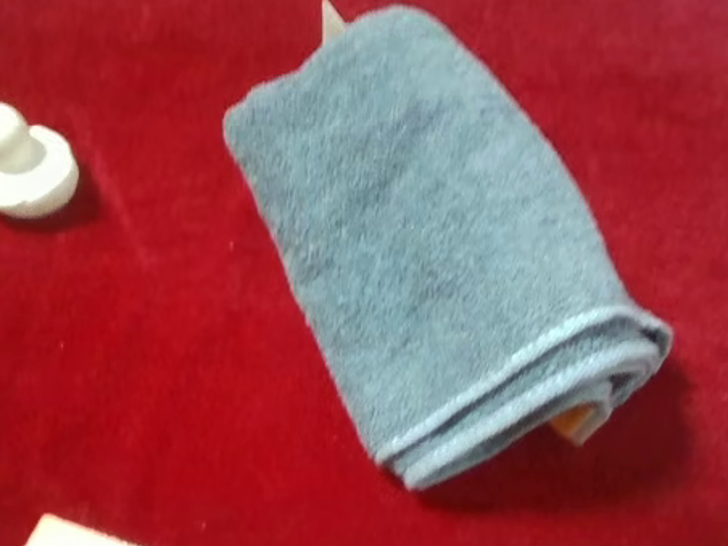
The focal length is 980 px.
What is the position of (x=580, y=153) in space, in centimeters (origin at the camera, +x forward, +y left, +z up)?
(49.0, -10.6, 5.8)

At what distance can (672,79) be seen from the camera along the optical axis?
52.4 cm

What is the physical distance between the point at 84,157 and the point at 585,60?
26.2 cm

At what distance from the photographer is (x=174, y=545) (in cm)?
36.6

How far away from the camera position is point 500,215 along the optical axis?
0.360 meters

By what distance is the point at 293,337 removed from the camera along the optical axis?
41.9 cm

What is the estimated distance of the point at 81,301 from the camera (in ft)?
1.379

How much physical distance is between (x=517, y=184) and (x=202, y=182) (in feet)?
0.541

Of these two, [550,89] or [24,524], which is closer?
[24,524]

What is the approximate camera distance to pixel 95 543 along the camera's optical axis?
0.330 m

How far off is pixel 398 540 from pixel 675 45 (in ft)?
1.036

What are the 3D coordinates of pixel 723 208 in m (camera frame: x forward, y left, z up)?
(0.478, -0.171, 0.030)

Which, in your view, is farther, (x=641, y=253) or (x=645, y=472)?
(x=641, y=253)

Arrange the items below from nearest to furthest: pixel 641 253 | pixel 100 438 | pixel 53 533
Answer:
pixel 53 533
pixel 100 438
pixel 641 253

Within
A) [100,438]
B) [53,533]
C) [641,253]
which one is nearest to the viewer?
[53,533]

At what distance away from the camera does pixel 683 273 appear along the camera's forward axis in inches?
17.93

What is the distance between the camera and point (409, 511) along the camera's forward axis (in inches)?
14.99

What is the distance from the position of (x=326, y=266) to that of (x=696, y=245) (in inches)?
7.26

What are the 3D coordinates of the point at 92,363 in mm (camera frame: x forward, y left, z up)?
(405, 113, -38)

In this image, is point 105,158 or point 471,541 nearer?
point 471,541

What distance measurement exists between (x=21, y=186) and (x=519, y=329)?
22.8 centimetres

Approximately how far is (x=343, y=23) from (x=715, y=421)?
0.270 meters

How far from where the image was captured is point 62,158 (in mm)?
439
